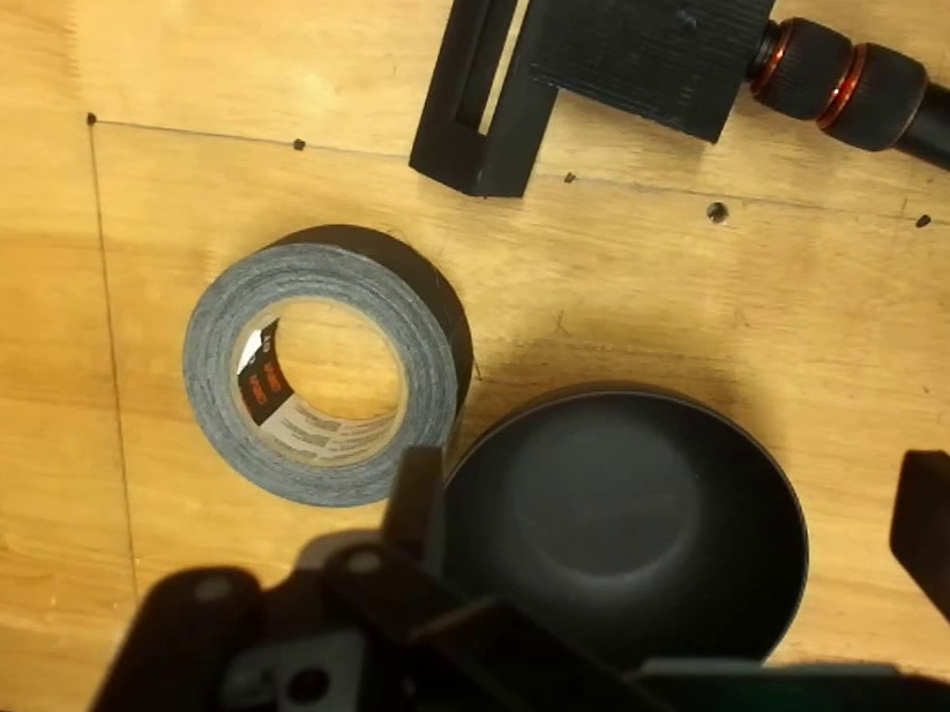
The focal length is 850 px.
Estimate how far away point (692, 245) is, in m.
0.392
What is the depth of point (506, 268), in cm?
40.6
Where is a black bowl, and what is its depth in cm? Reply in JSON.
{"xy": [621, 518], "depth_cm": 43.5}
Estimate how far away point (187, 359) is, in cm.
37.9
